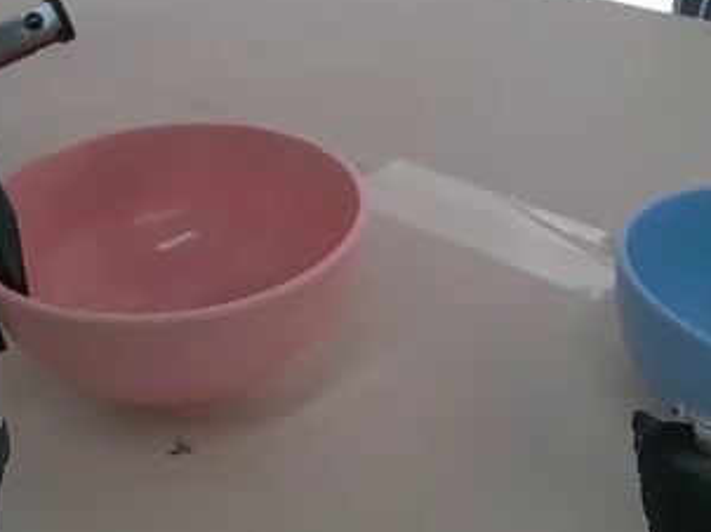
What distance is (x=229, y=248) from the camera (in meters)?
0.359

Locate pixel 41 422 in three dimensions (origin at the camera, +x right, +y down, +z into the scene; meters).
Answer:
(-0.105, 0.052, 0.299)

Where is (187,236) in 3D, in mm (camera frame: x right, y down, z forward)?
(-66, -11, 359)

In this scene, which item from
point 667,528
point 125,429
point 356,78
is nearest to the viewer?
point 667,528

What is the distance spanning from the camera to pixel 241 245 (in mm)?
358

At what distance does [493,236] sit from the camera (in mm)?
437

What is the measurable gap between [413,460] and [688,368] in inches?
3.41

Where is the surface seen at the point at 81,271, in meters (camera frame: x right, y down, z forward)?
(-0.100, 0.002, 0.332)

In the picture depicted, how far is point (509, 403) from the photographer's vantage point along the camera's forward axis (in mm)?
333

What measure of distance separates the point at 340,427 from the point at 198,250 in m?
0.094

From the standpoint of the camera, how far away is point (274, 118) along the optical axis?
535 mm

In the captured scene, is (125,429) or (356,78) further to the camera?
(356,78)

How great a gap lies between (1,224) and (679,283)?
0.232 meters

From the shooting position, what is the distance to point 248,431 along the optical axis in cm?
30.6

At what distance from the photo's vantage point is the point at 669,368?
28.8 centimetres

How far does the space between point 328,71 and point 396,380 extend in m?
0.320

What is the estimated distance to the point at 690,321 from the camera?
13.55 inches

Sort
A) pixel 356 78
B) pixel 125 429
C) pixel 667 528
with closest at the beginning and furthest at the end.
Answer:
pixel 667 528
pixel 125 429
pixel 356 78

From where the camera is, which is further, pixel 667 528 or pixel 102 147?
pixel 102 147

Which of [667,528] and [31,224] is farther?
[31,224]

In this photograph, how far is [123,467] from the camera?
285 mm

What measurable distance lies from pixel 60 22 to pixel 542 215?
259mm

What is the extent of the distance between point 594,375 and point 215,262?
14.7 cm
